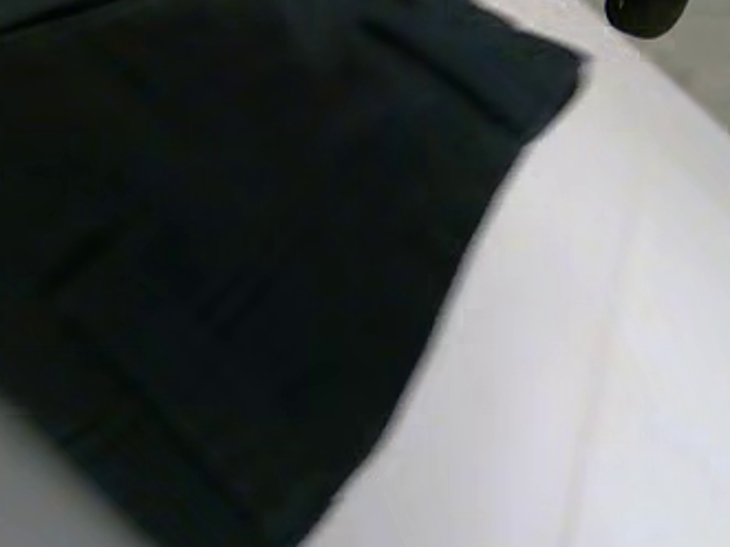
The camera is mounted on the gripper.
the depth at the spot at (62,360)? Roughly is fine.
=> 151 millimeters
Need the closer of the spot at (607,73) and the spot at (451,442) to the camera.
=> the spot at (451,442)
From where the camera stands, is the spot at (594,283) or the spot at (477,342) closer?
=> the spot at (477,342)
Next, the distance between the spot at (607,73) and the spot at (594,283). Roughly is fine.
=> 247 millimeters
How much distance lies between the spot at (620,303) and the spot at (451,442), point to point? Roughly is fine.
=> 131 millimeters
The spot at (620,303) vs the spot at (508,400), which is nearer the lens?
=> the spot at (508,400)
